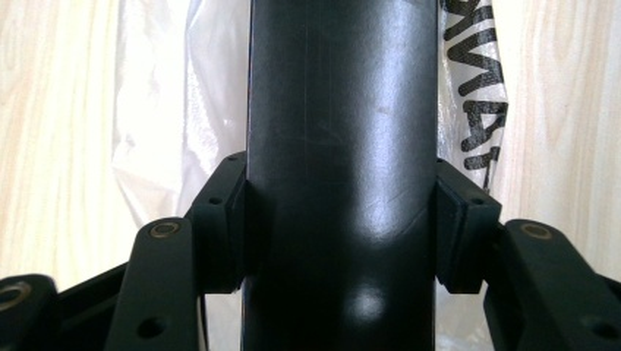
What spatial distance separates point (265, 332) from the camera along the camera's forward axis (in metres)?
0.09

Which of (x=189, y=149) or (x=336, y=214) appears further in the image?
(x=189, y=149)

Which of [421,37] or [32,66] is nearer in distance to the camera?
[421,37]

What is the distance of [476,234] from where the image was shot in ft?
0.26

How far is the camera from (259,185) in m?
0.09

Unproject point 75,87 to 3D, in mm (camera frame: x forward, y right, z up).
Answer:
(220, -165, 62)

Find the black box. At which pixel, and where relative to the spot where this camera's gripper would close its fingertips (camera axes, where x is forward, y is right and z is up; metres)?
[340, 146], offset (-0.026, -0.001, 0.015)

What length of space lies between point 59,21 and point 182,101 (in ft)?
0.37

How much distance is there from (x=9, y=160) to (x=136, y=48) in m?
0.12

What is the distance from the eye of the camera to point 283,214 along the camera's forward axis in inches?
3.49

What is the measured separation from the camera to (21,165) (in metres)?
0.22

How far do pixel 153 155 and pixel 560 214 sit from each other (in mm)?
251

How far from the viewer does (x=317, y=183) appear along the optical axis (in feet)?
0.29

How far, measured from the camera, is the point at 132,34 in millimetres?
217

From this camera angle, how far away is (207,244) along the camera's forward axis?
7.9 centimetres

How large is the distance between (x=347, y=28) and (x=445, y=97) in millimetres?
87

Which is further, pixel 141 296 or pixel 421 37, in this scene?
pixel 421 37

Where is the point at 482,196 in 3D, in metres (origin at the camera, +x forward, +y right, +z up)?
(0.080, 0.043, -0.005)
